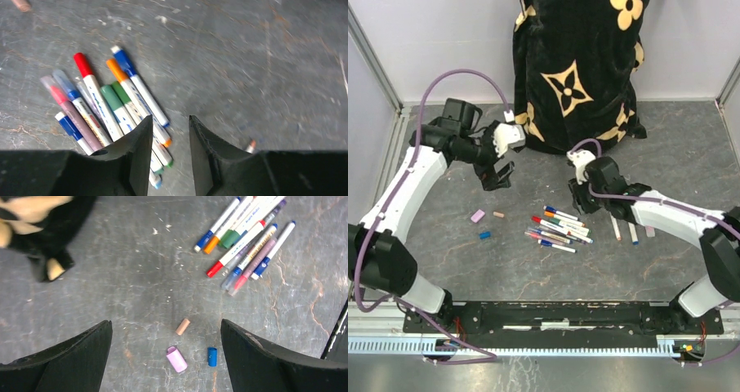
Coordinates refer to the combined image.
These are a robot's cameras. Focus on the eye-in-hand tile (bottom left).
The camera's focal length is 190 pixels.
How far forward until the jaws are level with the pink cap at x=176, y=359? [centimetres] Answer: 4.8 centimetres
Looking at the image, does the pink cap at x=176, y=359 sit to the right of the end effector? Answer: yes
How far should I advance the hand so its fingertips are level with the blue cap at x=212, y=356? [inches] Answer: 2.0 inches
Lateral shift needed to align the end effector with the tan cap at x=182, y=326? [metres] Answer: right by 0.029 metres
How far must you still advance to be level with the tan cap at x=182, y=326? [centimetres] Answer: 9.5 centimetres
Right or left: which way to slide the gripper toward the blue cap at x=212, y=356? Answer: right
